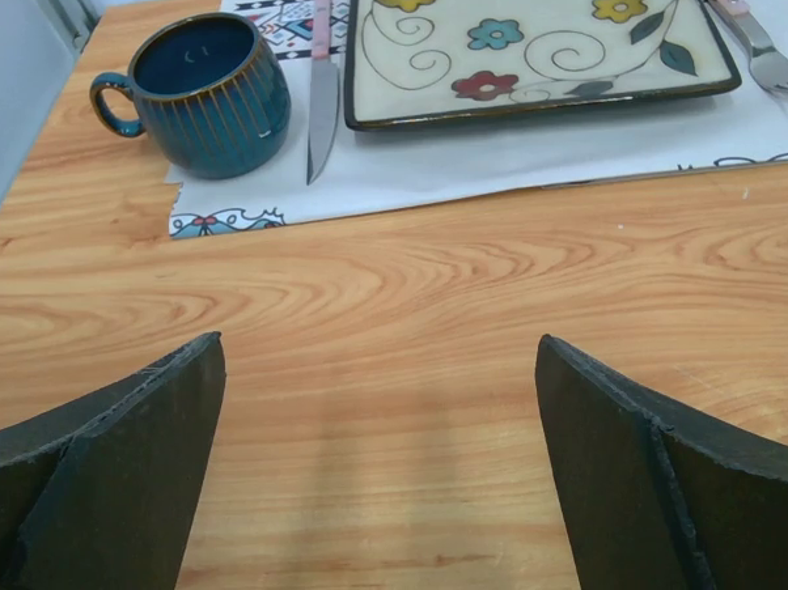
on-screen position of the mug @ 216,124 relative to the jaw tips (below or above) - above
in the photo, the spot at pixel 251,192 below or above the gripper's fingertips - above
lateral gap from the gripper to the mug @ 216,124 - left 8.7cm
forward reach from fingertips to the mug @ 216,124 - 17.1cm
